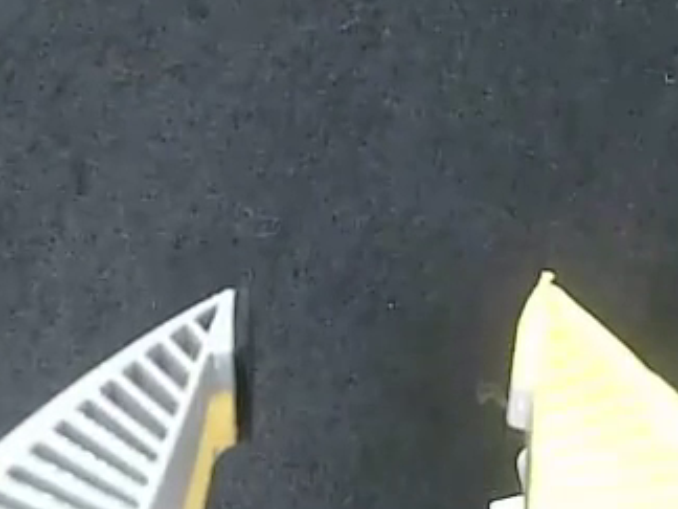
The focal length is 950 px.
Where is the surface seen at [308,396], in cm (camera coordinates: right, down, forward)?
(-0.6, 2.8, 18.9)

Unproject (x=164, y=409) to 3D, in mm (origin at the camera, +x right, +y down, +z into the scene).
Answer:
(-20, 17, 109)

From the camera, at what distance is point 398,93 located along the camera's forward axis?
7.78 inches

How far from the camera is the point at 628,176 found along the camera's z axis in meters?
0.20

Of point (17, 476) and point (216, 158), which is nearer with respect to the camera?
point (17, 476)

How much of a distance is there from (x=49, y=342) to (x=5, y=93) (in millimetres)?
52

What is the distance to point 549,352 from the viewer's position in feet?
0.37

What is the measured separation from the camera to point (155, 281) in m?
0.19

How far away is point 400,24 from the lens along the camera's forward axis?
199 millimetres

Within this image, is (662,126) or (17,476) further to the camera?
(662,126)

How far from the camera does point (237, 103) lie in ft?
0.64

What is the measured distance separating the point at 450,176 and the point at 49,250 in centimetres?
8.3

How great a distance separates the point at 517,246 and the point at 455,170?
0.02 meters

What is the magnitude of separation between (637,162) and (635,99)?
0.53 inches

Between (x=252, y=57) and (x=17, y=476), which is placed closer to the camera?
(x=17, y=476)

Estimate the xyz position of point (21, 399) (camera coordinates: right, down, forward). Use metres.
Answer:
(-0.061, 0.028, 0.185)

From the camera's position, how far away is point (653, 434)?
0.10m

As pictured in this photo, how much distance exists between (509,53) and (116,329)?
9.9 cm

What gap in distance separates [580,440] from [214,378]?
1.69 inches

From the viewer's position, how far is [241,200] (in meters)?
0.19

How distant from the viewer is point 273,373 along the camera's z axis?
0.619 feet
